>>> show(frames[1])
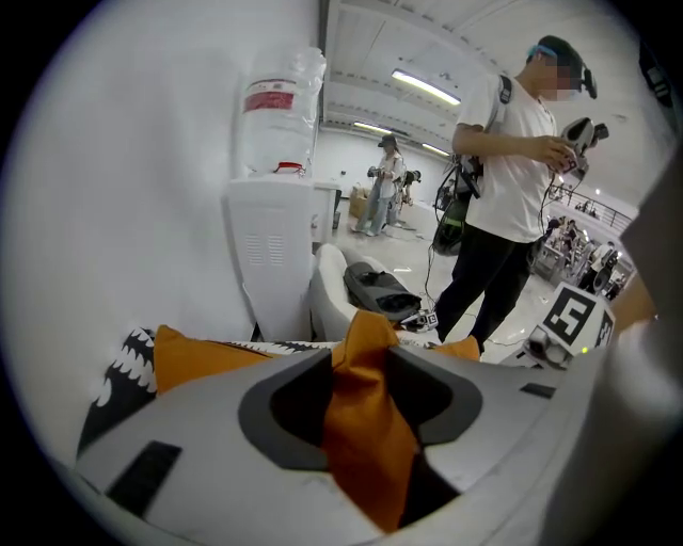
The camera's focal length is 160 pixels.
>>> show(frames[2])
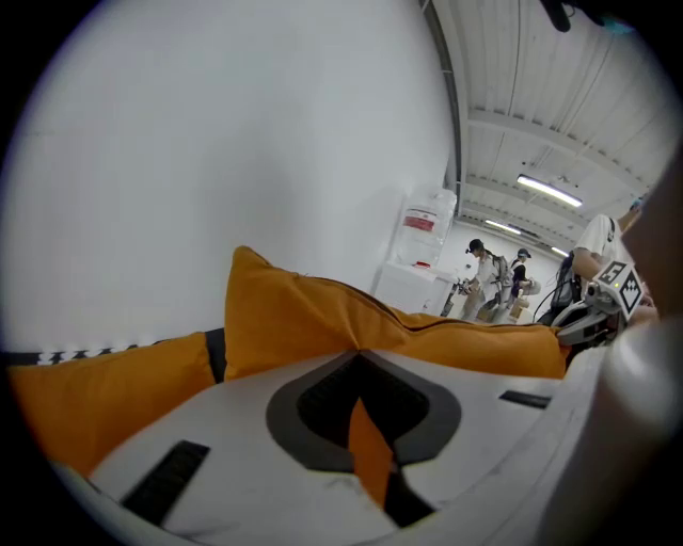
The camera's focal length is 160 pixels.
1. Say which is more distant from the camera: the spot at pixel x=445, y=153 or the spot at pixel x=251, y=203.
the spot at pixel x=445, y=153
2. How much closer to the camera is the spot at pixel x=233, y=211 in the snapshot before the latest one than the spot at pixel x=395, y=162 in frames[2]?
26 centimetres
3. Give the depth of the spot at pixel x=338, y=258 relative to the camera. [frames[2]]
62 centimetres
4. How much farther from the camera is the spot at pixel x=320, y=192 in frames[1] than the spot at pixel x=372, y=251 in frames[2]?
53 centimetres
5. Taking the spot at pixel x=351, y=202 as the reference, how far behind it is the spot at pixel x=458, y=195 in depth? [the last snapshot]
247 centimetres
